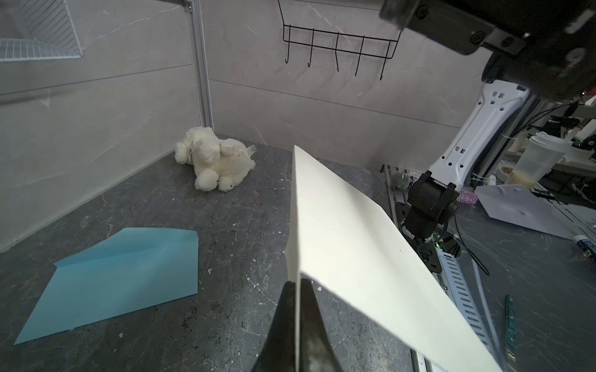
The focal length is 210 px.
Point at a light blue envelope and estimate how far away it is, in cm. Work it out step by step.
Pixel: (137, 270)
Edges: (93, 246), (113, 316)
Size in pixels = sqrt((113 - 93)**2 + (316 - 246)**2) = 73 px
Physical size ~ 12.2 cm
Depth = focal length * physical size / size in pixels = 210 * 12.2 / 73 = 35.1 cm
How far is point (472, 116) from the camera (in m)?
0.383
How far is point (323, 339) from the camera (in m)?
0.066
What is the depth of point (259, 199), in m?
0.553
